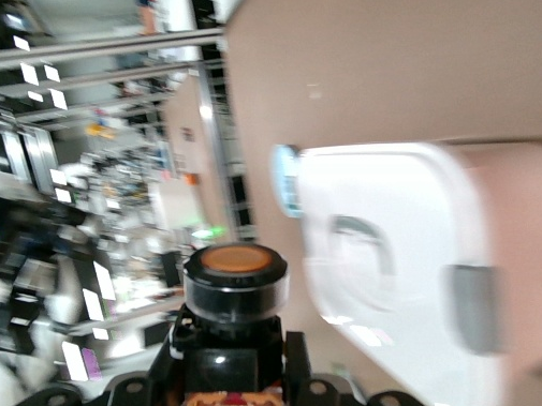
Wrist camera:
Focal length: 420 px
### Length of the straight line joining the surface at (393, 305) and the surface at (363, 45)? (in m) Return JSON.
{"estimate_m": 0.396}

### Length of the straight line joining the surface at (527, 276) and the surface at (253, 125)? (in m) Return JSON.
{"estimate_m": 1.013}

### Length of the straight line joining the surface at (15, 58) and the surface at (232, 357)? (in m) Return JSON.
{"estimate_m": 1.399}

